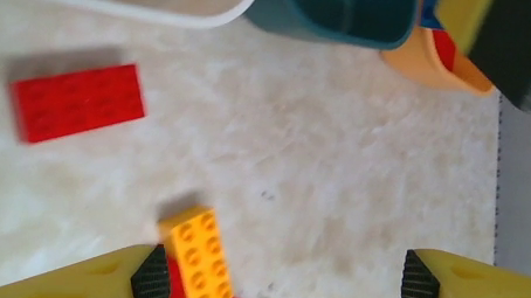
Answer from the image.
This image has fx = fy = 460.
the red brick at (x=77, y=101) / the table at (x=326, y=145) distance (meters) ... 0.22
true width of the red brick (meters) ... 0.03
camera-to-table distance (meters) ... 0.40
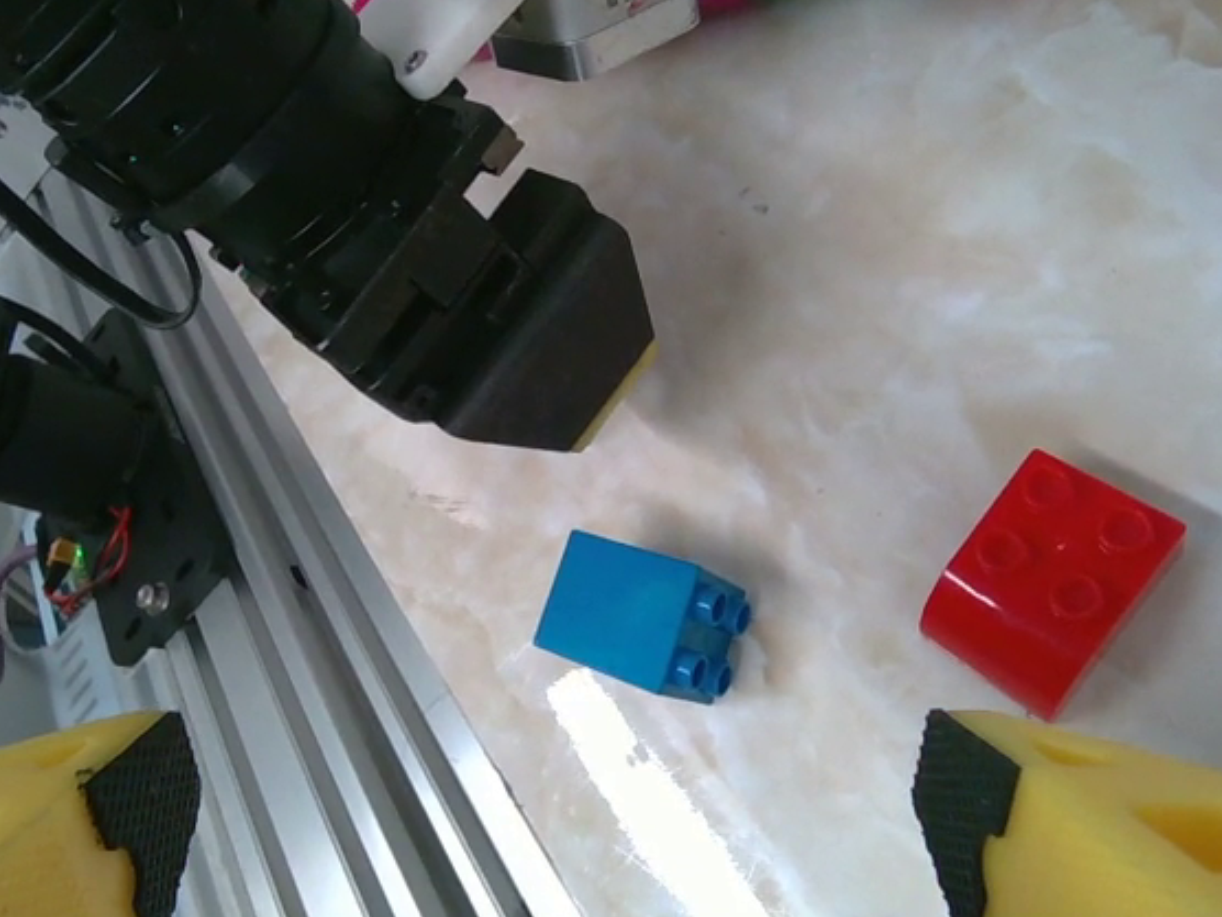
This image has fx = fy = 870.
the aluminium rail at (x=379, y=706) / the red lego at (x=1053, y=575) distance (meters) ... 0.21
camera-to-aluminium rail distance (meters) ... 0.29
